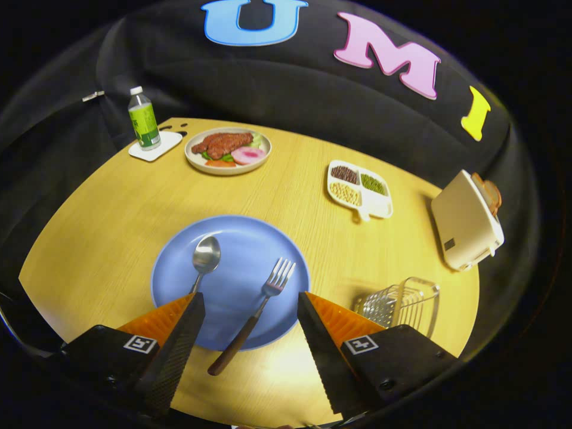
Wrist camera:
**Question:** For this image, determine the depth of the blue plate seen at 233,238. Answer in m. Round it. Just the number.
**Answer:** 0.26

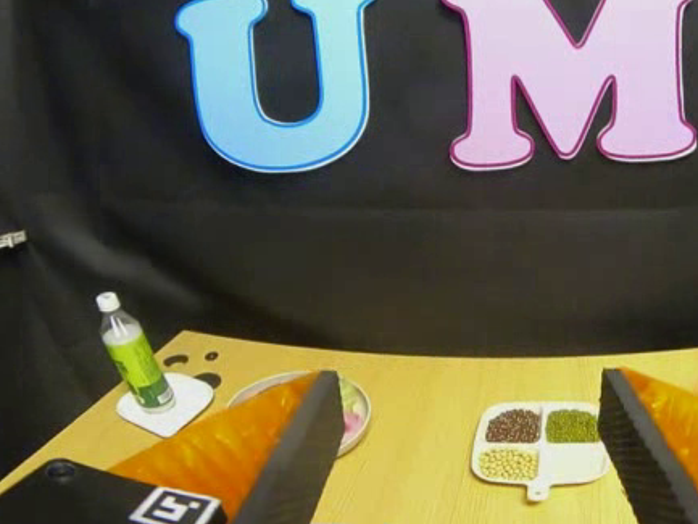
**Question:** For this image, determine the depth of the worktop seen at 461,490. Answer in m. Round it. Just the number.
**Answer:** 0.53

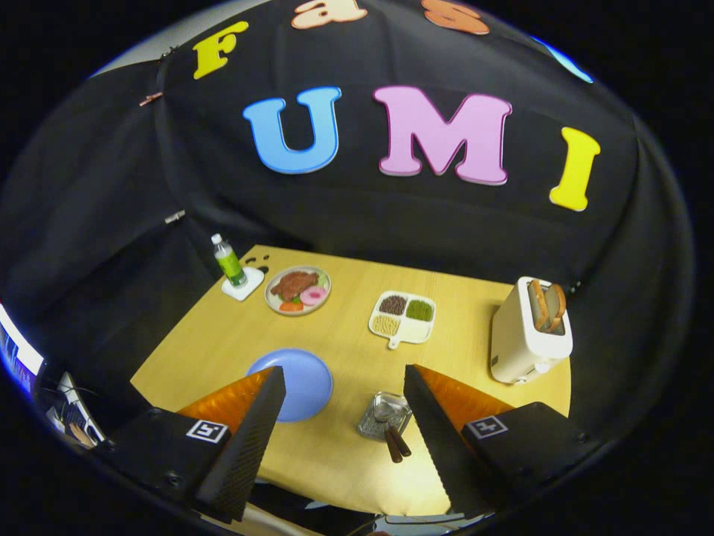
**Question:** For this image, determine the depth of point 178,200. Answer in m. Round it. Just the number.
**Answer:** 0.84

